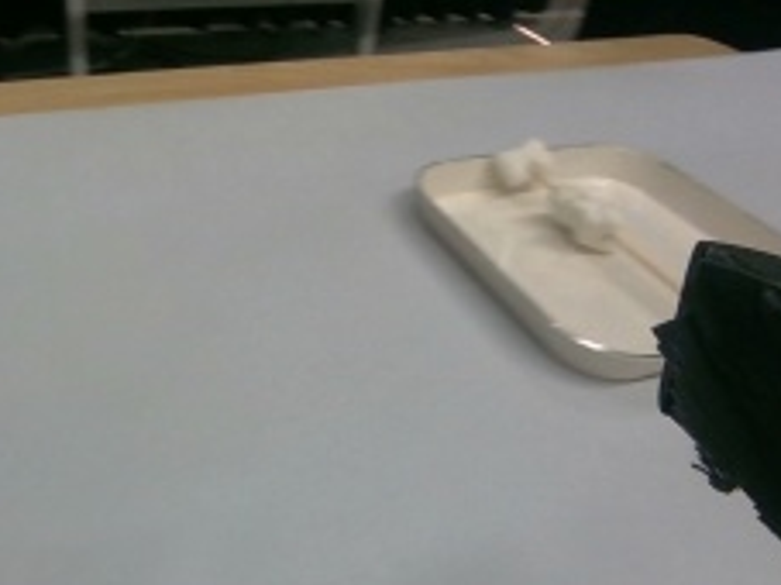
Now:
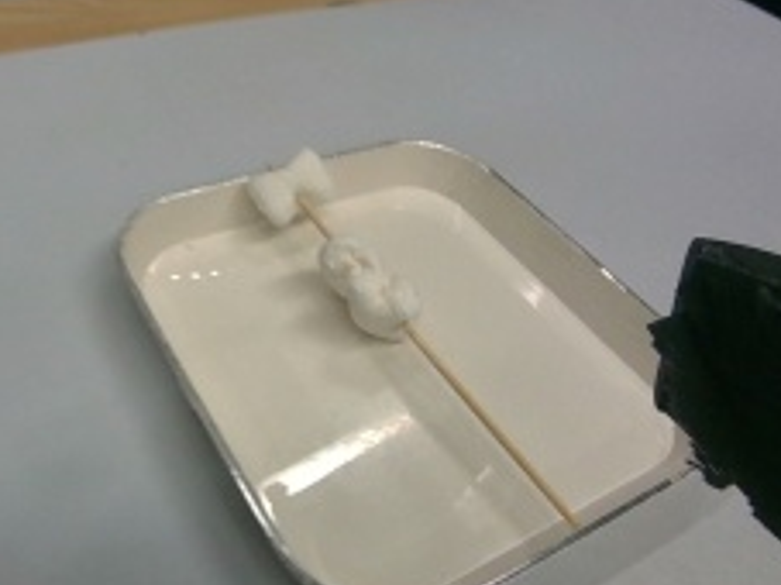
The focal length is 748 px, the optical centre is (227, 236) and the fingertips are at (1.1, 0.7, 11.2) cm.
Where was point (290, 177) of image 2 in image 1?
[524, 153]
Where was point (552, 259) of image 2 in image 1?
[721, 222]
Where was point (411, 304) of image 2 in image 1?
[618, 219]
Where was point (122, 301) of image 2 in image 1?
[414, 223]
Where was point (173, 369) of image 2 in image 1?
[464, 254]
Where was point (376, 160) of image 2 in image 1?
[579, 156]
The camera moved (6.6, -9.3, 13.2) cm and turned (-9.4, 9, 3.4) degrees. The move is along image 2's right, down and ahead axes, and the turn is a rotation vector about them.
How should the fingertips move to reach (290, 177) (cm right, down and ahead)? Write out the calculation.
In image 1: (524, 153)
Lens distortion: small
Without the rotation = (524, 153) rotated by (9.4, -9, -3.4) degrees = (393, 18)
Disparity in y = 18 − 177 = -159 px
Pixels from centre = 18 − 236 = -218 px
Depth = (focal length × move down − pixels from centre × move ahead) / disparity = (748 × (-9.3) − (-218) × 13.2) / (-159) = (-6956.4 − (-2877.6)) / (-159) = -4078.8 / (-159) = 25.7 cm
Right of the camera = (x − centre x) × depth / focal length = (290 − 227) × 25.7 / 748 = 2.2 cm
Down from the camera = (y − centre y) × depth / focal length = (177 − 236) × 25.7 / 748 = -2.0 cm
From the fingertips = (right, down, depth) − fingertips = (2.2, -2.0, 25.7) − (1.1, 0.7, 11.2) = (1.1, -2.7, 14.5) cm
If I closed now, would that point be between the fingertips? no
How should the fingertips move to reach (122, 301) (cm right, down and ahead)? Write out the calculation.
In image 1: (414, 223)
Lens distortion: small
Without the rotation = (414, 223) rotated by (9.4, -9, -3.4) degrees = (290, 93)
Disparity in y = 93 − 301 = -208 px
Pixels from centre = 93 − 236 = -143 px
Depth = (focal length × move down − pixels from centre × move ahead) / disparity = (748 × (-9.3) − (-143) × 13.2) / (-208) = (-6956.4 − (-1887.6)) / (-208) = -5068.8 / (-208) = 24.4 cm
Right of the camera = (x − centre x) × depth / focal length = (122 − 227) × 24.4 / 748 = -3.4 cm
Down from the camera = (y − centre y) × depth / focal length = (301 − 236) × 24.4 / 748 = 2.1 cm
From the fingertips = (right, down, depth) − fingertips = (-3.4, 2.1, 24.4) − (1.1, 0.7, 11.2) = (-4.5, 1.4, 13.2) cm
If I closed now, would that point be between the fingertips? no
